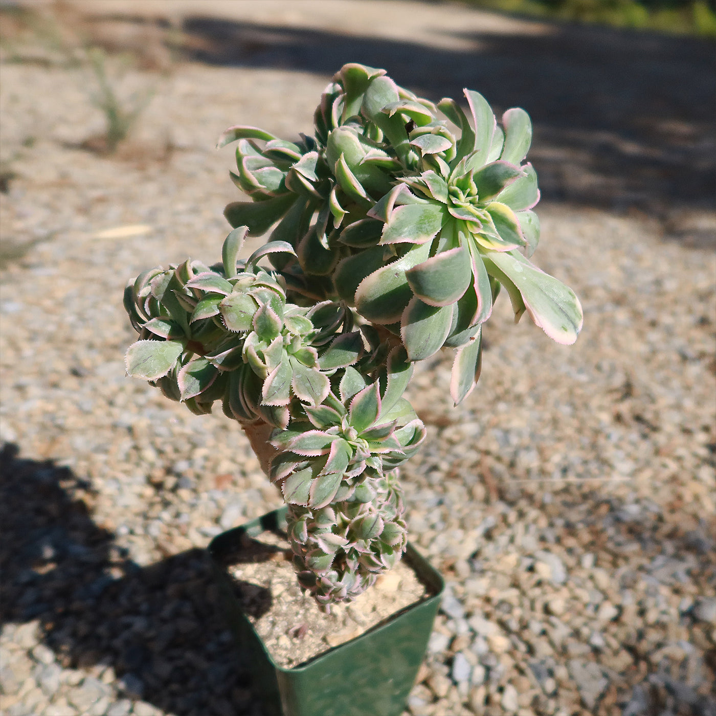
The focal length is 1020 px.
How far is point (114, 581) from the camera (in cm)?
65.0
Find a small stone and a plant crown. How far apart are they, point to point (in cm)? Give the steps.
Small stone: at (588, 681), depth ≈ 61.3 cm
Plant crown: at (352, 300), depth ≈ 45.8 cm
Difference across the image ≈ 26.1 cm
Depth difference = 61.3 - 45.8 = 15.5 cm
Distance = sqrt(difference across the image^2 + depth difference^2) = sqrt(26.1^2 + 15.5^2) = 30.4 cm
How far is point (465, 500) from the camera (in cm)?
73.7
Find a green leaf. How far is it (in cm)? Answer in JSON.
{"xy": [541, 296], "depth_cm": 42.5}
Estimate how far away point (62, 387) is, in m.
0.791
